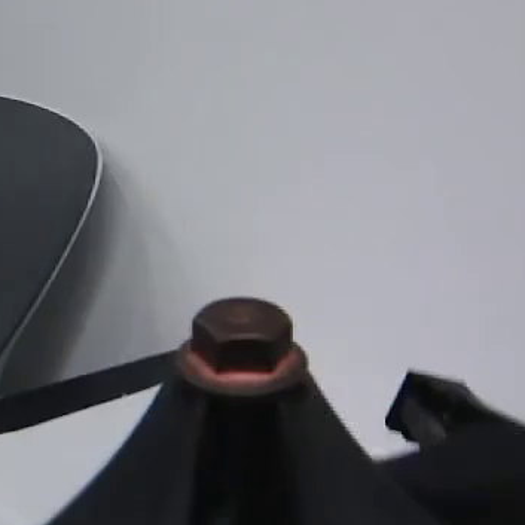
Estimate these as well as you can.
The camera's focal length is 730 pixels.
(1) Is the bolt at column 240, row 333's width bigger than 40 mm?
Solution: no
